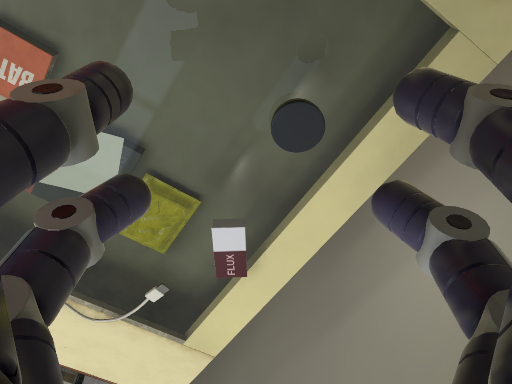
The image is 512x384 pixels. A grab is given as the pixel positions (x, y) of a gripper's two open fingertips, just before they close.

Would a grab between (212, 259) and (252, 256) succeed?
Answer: Yes

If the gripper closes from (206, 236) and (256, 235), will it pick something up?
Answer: Yes

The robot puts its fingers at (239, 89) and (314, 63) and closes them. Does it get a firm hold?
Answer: No

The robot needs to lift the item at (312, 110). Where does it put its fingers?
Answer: [[259, 127], [331, 103]]

